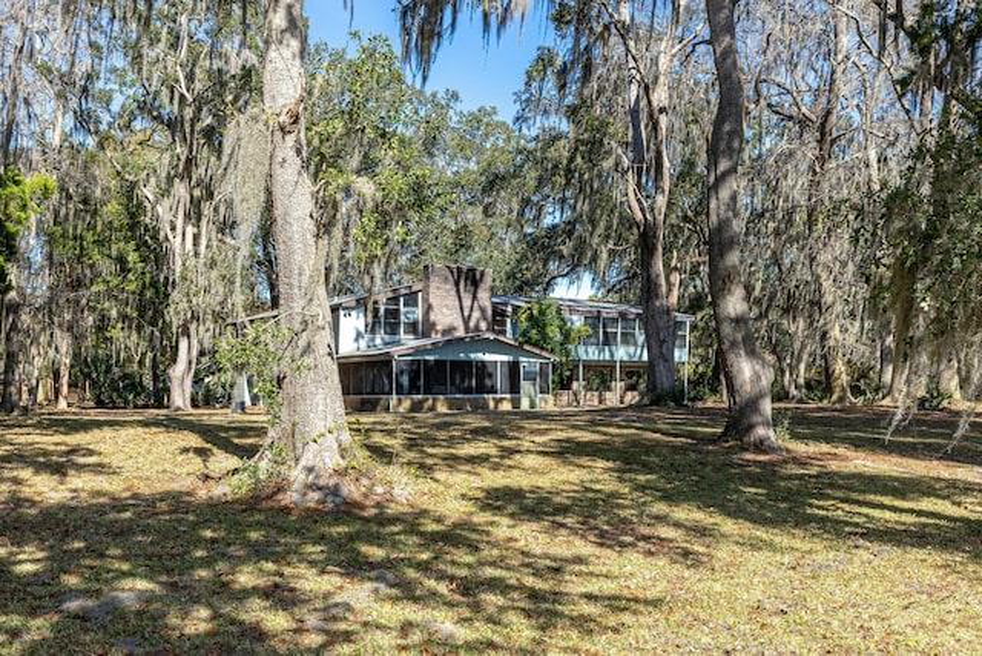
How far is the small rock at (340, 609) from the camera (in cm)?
488.3
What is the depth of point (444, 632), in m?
4.555
